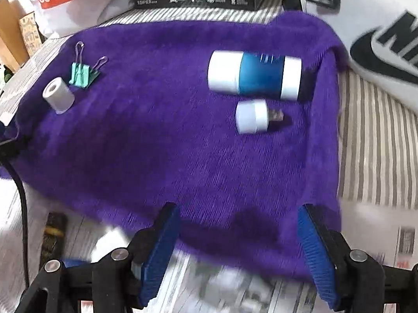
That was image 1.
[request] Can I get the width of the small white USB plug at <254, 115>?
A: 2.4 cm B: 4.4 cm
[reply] A
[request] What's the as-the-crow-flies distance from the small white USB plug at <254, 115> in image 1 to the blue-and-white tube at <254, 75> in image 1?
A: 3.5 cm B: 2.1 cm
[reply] A
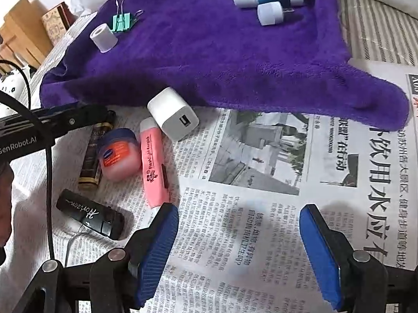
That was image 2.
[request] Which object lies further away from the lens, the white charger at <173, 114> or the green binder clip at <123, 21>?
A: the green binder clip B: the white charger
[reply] A
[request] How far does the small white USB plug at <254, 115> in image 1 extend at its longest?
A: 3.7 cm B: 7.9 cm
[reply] A
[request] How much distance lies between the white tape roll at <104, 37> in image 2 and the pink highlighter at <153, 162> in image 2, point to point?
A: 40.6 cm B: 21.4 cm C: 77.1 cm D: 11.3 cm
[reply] B
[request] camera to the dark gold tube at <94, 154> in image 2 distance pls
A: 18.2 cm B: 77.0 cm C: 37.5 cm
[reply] A
